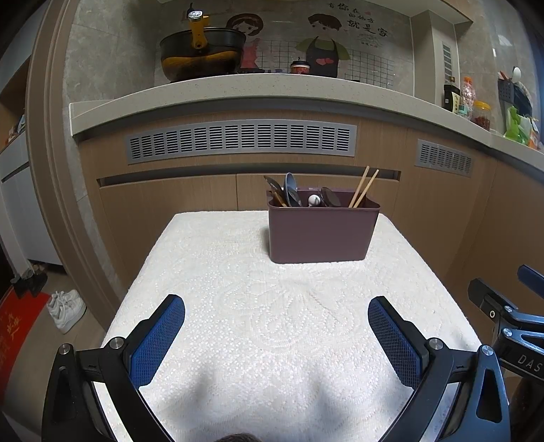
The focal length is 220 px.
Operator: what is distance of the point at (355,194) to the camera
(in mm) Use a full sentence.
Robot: Along the camera's viewing axis, the point at (355,194) is 386 millimeters out.
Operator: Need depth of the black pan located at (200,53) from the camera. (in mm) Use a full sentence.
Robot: From the lens, the black pan located at (200,53) is about 486 millimeters away.
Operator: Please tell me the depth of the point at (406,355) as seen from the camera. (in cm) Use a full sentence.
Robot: The z-distance from the camera to the point at (406,355) is 6.1 centimeters.
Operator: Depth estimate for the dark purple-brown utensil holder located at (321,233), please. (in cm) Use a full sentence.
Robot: The z-distance from the camera to the dark purple-brown utensil holder located at (321,233) is 34.1 centimeters.
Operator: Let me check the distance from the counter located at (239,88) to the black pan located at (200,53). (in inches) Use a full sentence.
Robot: Going straight from the counter located at (239,88) to the black pan located at (200,53) covers 11.1 inches.
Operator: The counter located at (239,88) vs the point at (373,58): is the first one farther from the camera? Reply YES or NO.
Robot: NO.
